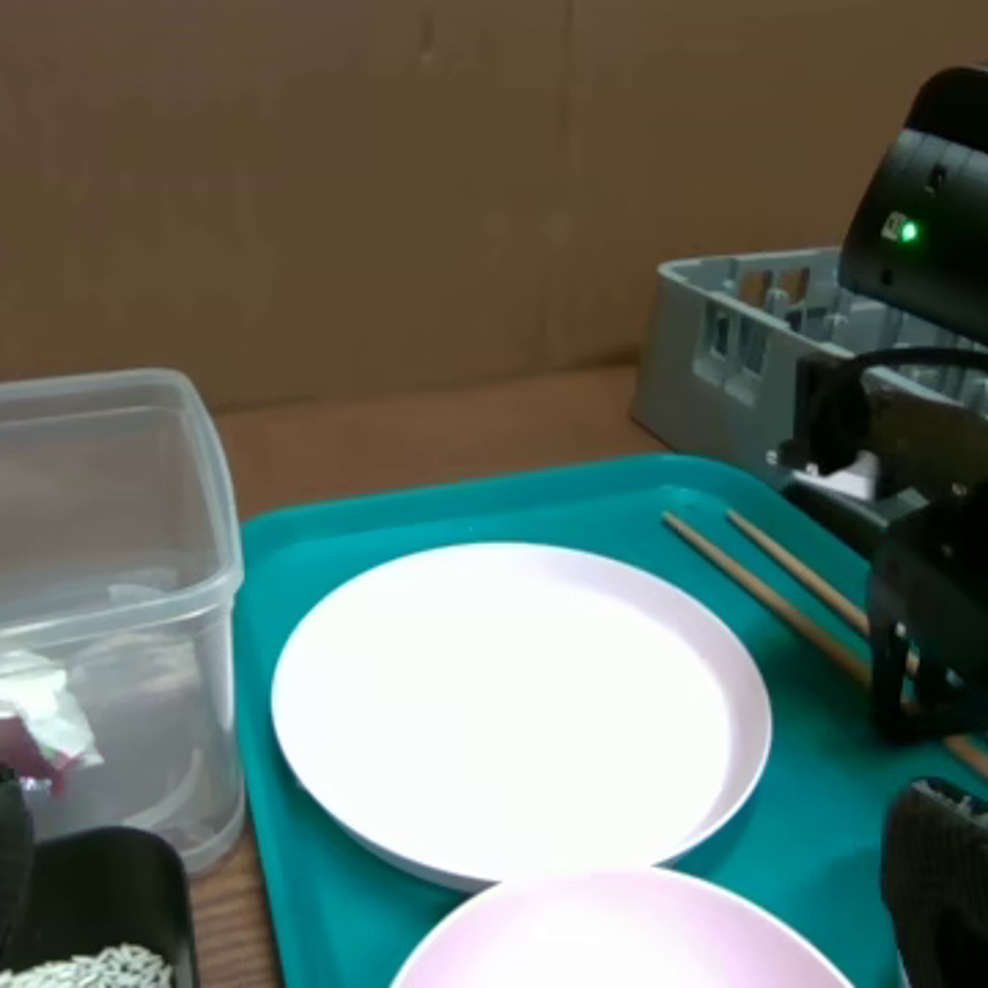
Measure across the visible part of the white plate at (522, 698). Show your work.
True span ≈ 18.4 cm
Opposite edges: (280, 742), (758, 677)
Span in pixels = sqrt((758 - 280)^2 + (742 - 677)^2) = 482 px
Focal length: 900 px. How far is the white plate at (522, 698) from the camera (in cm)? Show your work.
Depth = focal length * true span / span in pixels = 900 * 18.4 / 482 = 34.4 cm
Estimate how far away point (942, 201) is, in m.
0.240
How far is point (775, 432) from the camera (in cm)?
49.0
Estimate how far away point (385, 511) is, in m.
0.474
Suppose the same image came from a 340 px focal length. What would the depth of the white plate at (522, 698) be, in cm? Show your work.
Depth = focal length * true span / span in pixels = 340 * 18.4 / 482 = 13.0 cm
